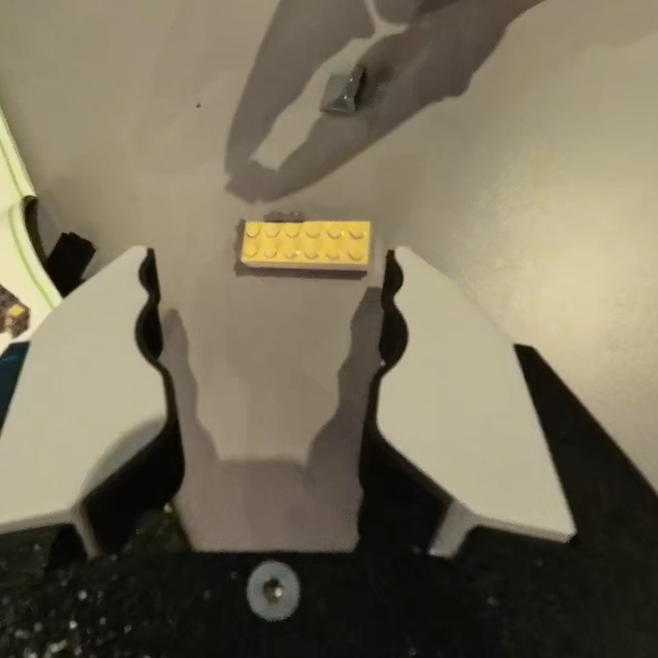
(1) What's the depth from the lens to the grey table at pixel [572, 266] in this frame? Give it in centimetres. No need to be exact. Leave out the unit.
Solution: 16
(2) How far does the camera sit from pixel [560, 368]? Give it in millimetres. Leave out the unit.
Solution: 160
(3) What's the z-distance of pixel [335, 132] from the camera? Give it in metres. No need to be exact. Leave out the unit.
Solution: 0.18
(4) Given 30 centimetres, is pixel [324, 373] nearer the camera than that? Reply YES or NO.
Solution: YES
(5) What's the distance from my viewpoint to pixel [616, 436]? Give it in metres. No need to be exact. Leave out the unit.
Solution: 0.16
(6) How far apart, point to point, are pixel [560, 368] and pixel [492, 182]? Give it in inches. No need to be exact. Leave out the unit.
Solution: 3
